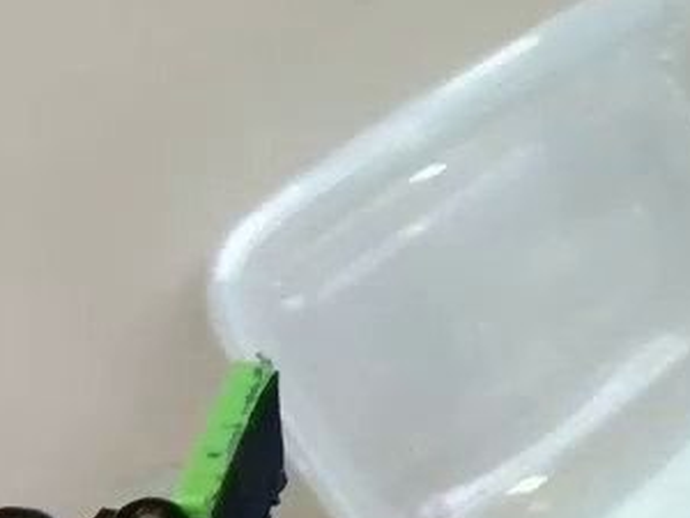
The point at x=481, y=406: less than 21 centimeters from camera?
No
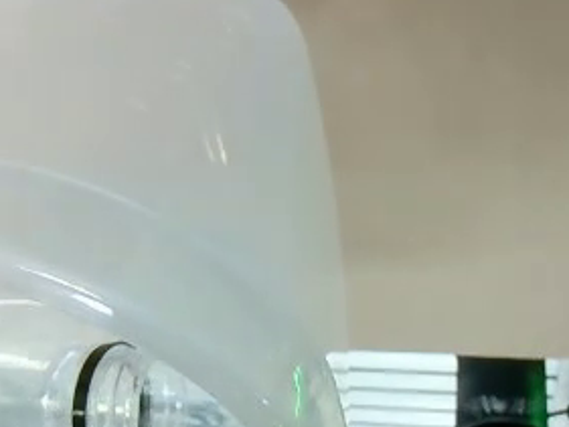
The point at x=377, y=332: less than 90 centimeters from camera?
Yes
